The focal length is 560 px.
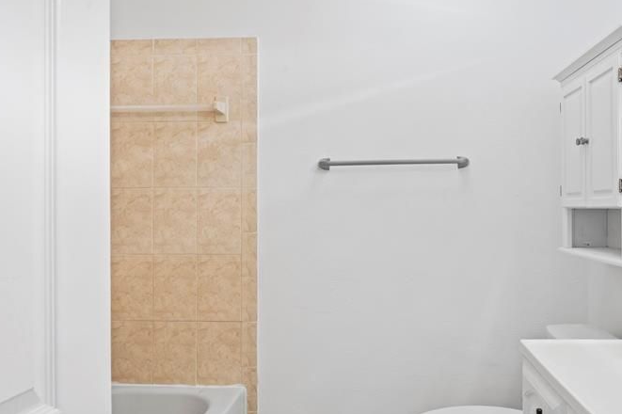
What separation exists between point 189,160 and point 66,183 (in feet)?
5.94

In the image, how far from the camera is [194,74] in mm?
2495

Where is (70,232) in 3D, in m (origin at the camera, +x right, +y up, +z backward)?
(-0.29, -0.03, -0.72)

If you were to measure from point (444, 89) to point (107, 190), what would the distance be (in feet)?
5.90

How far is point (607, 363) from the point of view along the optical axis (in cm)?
114

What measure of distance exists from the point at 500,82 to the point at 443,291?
3.00 ft

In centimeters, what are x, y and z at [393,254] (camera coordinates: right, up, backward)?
(35, -20, -237)

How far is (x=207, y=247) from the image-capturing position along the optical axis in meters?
2.48

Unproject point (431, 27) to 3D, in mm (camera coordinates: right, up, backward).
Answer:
(515, 764, -2341)

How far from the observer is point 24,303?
2.12 ft

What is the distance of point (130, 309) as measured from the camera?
2.56m

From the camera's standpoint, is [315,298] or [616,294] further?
[315,298]

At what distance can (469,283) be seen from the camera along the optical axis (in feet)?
7.61

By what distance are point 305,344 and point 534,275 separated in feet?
3.32

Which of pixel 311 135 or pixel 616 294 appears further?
pixel 311 135

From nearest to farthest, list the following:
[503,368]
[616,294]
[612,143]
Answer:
[612,143]
[616,294]
[503,368]

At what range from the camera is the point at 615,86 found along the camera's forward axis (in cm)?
154

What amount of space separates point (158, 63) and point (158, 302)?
1.04 m

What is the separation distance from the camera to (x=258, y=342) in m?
2.45

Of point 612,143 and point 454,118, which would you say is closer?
point 612,143

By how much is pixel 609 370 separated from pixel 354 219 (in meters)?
1.39

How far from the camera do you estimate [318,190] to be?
2409 mm

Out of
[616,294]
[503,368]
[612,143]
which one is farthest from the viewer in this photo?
[503,368]
